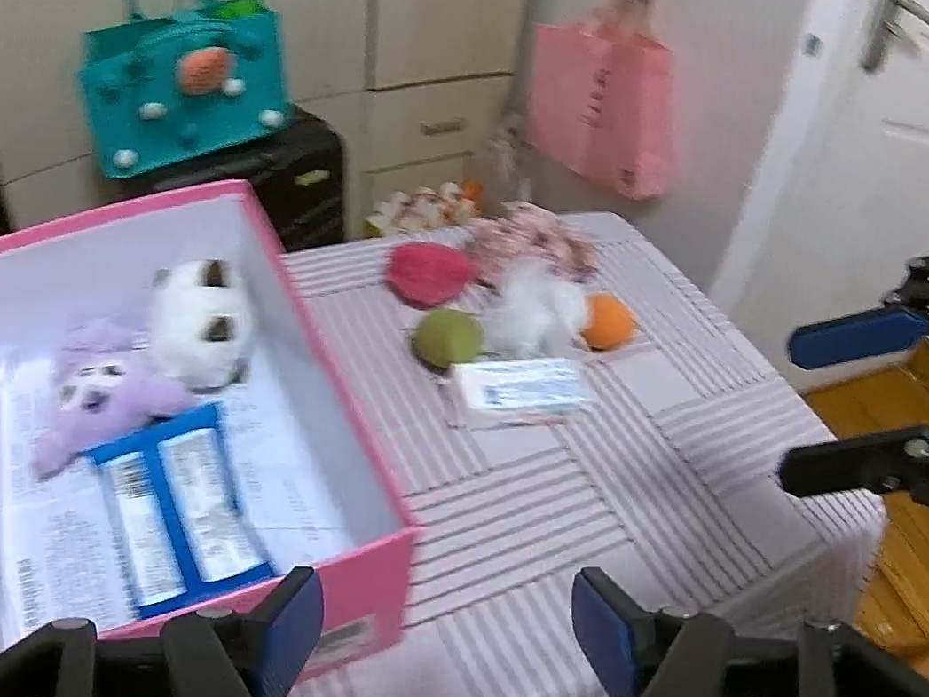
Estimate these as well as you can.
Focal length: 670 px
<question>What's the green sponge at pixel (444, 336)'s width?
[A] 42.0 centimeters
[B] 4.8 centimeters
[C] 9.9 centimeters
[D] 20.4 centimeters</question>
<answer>[B]</answer>
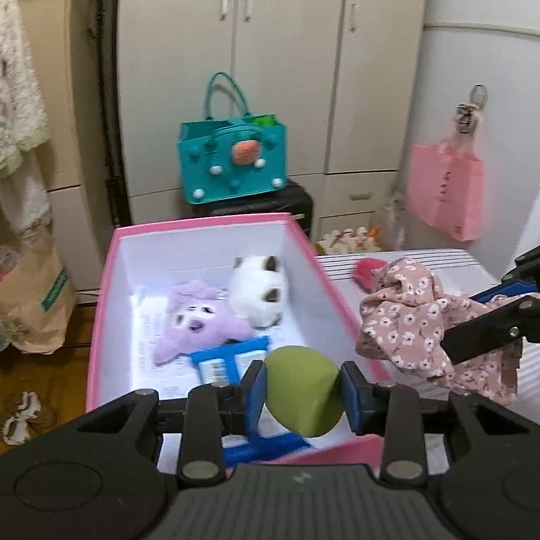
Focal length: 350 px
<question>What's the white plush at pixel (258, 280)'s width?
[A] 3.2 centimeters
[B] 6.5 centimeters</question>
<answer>[B]</answer>
